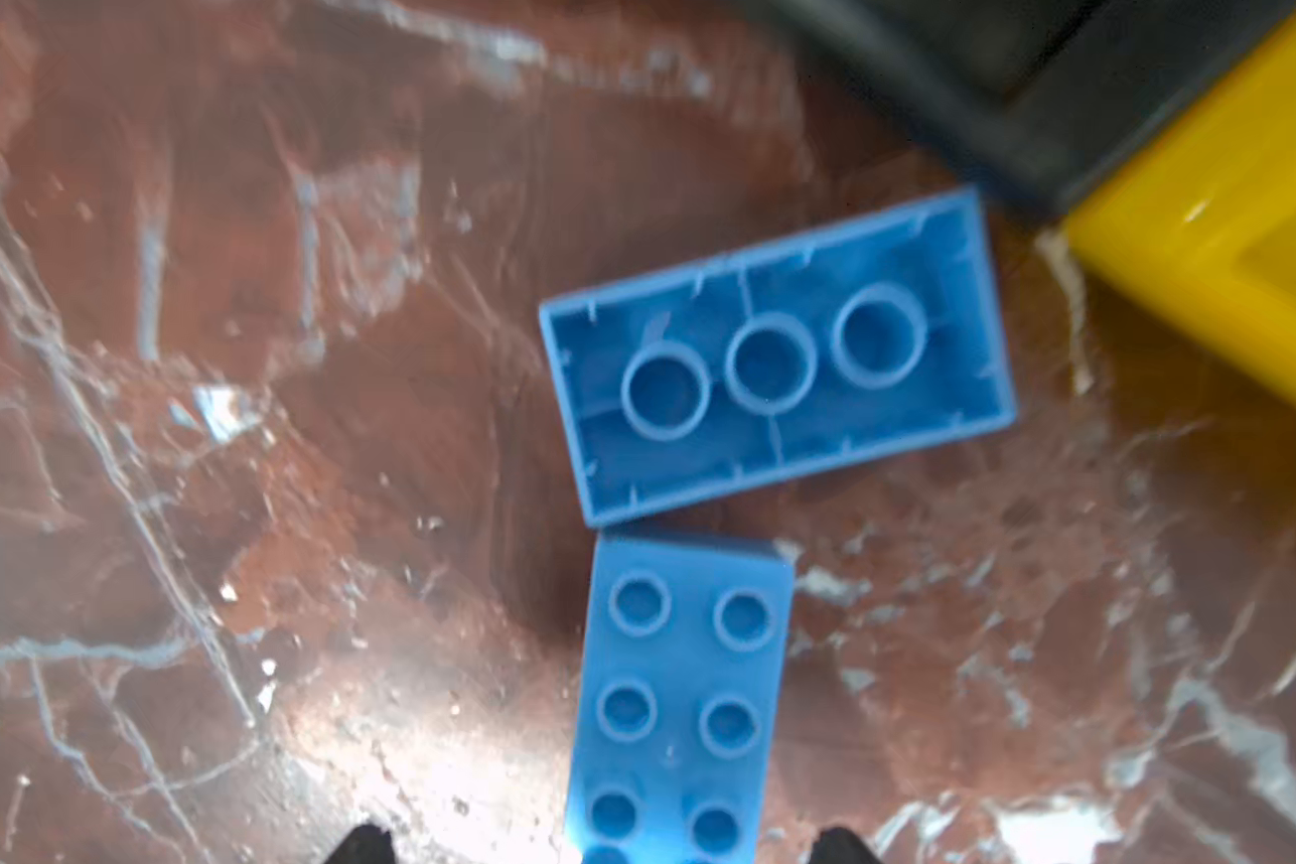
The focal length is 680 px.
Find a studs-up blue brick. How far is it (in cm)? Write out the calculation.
Position in the image: (680, 739)
Edge pixels: (576, 732), (769, 755)
Apparent size = sqrt((769 - 576)**2 + (755 - 732)**2) = 194 px
Real size ~ 3.1 cm
Depth = focal length * real size / apparent size = 680 * 3.1 / 194 = 10.9 cm
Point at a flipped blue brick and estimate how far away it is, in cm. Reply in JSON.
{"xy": [776, 351], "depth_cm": 10.3}
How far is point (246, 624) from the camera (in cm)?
13.2
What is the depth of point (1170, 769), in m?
0.125
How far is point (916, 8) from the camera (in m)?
0.085
